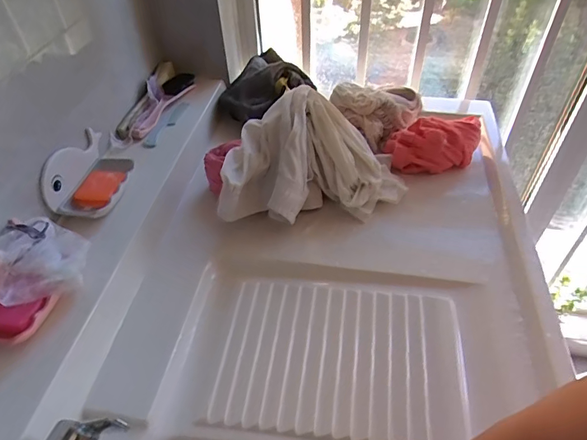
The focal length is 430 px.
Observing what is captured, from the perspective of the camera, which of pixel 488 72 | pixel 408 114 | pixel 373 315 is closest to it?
pixel 373 315

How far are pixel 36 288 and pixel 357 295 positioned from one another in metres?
0.396

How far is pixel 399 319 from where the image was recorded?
1.880ft

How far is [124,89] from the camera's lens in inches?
30.64

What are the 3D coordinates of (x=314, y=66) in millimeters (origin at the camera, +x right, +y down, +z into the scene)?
(51, -375, 1036)

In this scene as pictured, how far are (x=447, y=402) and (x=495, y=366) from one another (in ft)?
0.287

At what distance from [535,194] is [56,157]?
107.3 cm

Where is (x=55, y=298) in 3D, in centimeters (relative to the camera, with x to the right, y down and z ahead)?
(-28.0, 9.2, 49.9)

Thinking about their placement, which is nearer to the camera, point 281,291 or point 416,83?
point 281,291

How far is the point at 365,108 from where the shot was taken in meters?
0.738

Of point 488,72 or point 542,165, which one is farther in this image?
point 542,165

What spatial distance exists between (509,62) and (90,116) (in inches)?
33.76

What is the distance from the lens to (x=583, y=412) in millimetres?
305

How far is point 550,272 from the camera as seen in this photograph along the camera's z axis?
1.408 meters

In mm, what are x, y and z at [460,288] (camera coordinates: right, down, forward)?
(228, 94, 581)

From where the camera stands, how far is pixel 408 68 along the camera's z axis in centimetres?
103.8

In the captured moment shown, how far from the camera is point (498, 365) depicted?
51.9cm

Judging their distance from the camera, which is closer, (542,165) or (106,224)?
(106,224)

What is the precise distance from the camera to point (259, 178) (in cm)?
63.1

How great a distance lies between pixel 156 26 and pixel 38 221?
1.716ft

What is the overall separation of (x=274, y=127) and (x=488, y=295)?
1.229 feet

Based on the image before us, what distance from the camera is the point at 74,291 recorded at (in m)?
0.515

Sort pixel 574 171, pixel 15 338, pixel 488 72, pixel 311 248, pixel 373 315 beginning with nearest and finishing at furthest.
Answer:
pixel 15 338 → pixel 373 315 → pixel 311 248 → pixel 488 72 → pixel 574 171
